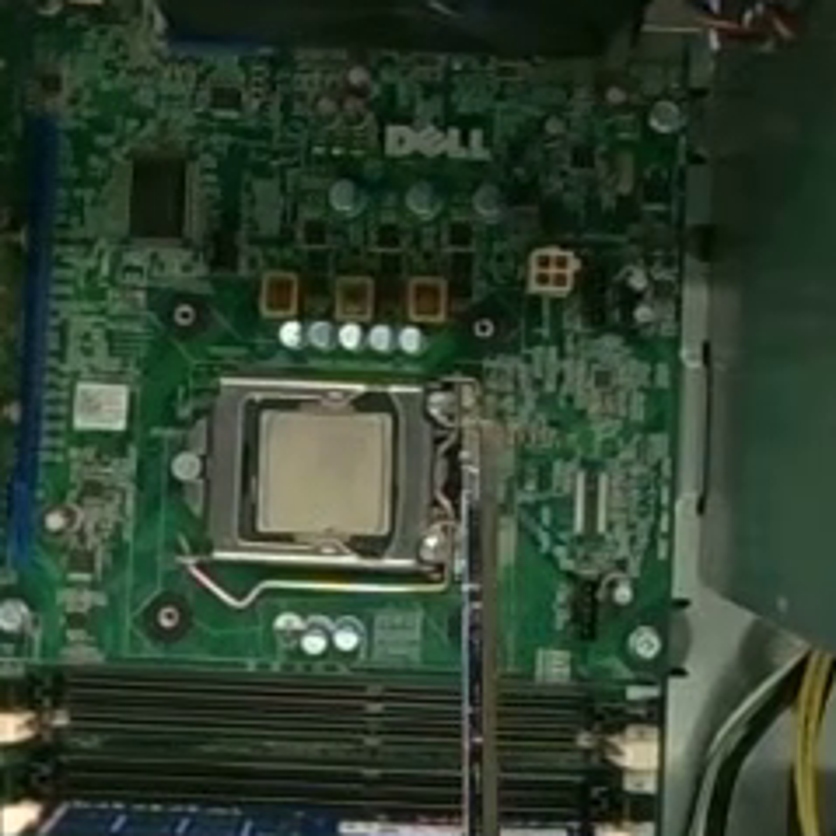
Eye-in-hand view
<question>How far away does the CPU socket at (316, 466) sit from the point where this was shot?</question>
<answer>0.339 metres</answer>
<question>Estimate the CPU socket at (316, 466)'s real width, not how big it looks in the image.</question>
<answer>0.056 metres</answer>
